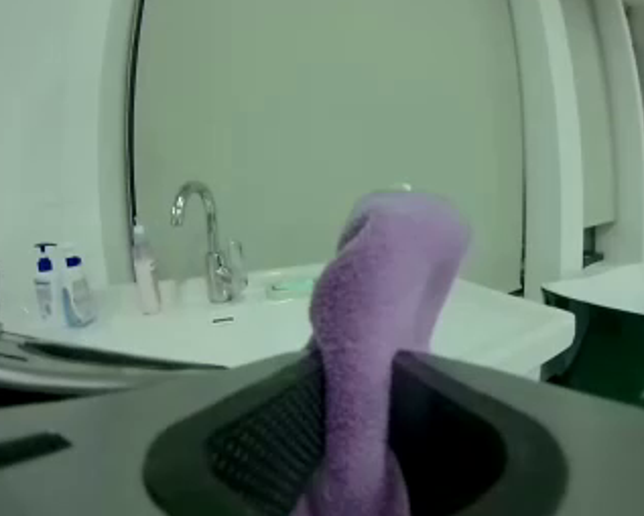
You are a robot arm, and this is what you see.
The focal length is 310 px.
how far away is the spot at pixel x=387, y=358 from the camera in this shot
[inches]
3.9
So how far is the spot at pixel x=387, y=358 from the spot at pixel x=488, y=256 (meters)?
1.283
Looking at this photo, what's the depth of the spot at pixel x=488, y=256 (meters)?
1.189
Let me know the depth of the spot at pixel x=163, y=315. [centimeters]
60.0
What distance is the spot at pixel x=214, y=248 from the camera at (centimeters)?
62.9
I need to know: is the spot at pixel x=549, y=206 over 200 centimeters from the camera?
No.
